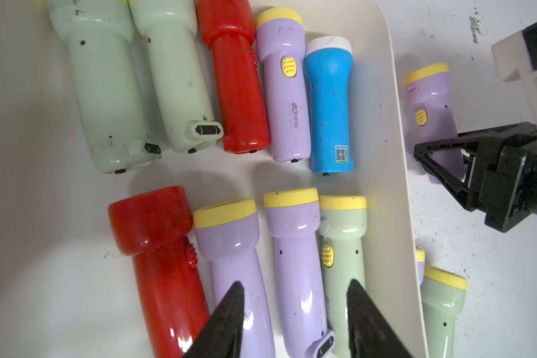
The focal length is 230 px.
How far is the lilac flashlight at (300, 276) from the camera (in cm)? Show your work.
Physical size ≈ 3.5 cm
Edge pixels: (276, 280), (321, 274)
Size in the image = √((321 - 276)² + (280 - 274)²) = 45 px
Distance from the camera = focal length · physical size / size in the image = 230 · 3.5 / 45 = 17.9 cm
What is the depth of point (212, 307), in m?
0.165
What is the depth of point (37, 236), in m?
0.150
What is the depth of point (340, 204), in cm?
18.6
